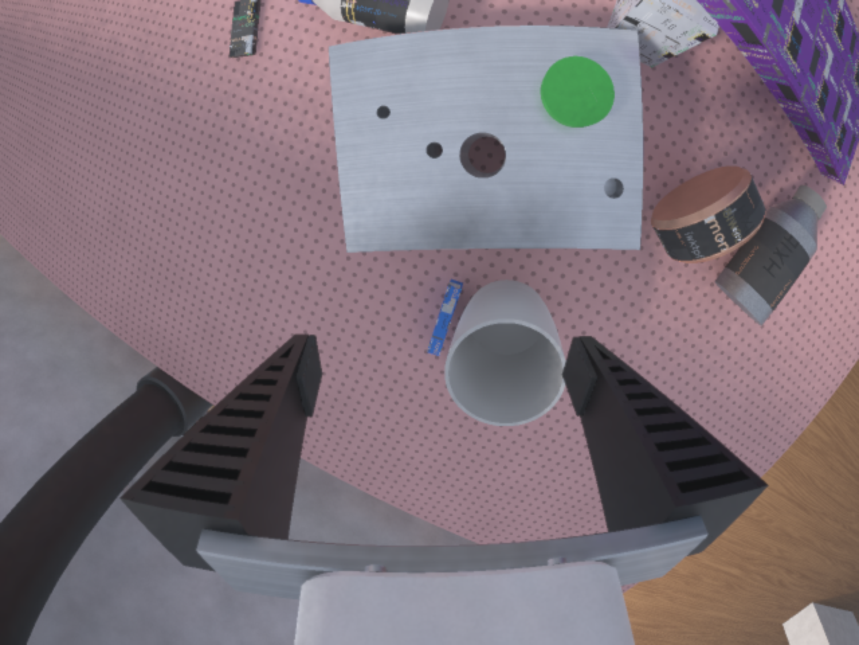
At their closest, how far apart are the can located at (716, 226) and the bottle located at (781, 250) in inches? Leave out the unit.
1.0
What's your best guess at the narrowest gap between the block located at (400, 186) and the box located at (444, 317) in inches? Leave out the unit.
1.6
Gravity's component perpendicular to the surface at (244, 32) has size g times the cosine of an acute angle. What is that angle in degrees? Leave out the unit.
1
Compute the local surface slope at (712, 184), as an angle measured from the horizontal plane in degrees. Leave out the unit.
90
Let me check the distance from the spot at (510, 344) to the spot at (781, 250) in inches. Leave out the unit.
9.5
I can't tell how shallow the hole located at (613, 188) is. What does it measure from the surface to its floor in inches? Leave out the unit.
0.7
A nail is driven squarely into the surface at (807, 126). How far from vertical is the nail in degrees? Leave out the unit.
89
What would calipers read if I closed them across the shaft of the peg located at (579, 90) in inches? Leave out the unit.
1.7
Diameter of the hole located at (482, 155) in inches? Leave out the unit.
1.1
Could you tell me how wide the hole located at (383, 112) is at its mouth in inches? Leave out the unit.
0.4
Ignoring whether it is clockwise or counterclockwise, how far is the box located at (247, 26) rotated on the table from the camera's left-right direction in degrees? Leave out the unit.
85
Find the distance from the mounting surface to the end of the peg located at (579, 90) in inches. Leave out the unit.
0.6
